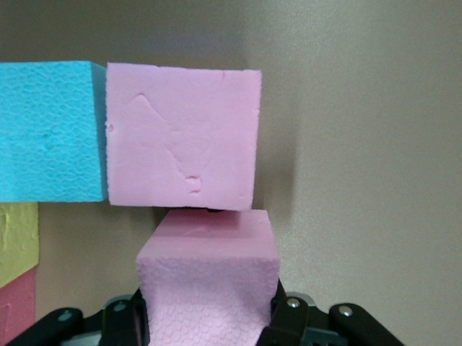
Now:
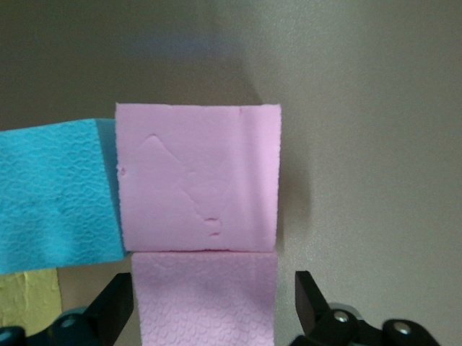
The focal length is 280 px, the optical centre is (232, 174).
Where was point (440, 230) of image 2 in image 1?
[410, 222]
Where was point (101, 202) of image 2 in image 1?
[87, 142]
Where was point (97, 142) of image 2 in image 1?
[90, 84]
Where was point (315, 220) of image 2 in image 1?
[292, 199]
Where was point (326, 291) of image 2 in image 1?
[296, 269]
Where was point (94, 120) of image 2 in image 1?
[89, 63]
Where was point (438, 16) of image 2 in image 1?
[429, 16]
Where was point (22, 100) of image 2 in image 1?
[23, 49]
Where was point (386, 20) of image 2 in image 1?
[381, 14]
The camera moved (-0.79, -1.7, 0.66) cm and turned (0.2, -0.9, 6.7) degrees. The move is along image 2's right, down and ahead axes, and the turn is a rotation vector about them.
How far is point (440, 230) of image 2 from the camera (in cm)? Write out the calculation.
Same point in image 1: (410, 222)
Lens distortion: small
Without the rotation = (410, 222) rotated by (-0.2, 0.9, -6.7) degrees = (421, 202)
Parallax in y = 202 - 230 = -28 px
Pixels from centre = 202 - 174 = 28 px
Depth = (focal length * move down - pixels from centre * move ahead) / parallax = (280 * (-1.7) - 28 * 0.66) / (-28) = (-476 - 18.48) / (-28) = -494.48 / (-28) = 17.7 cm
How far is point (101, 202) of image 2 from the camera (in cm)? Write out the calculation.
Same point in image 1: (87, 142)
Lens distortion: small
Without the rotation = (87, 142) rotated by (-0.2, 0.9, -6.7) degrees = (90, 160)
Parallax in y = 160 - 202 = -42 px
Pixels from centre = 160 - 174 = -14 px
Depth = (focal length * move down - pixels from centre * move ahead) / parallax = (280 * (-1.7) - (-14) * 0.66) / (-42) = (-476 - (-9.24)) / (-42) = -466.76 / (-42) = 11.1 cm
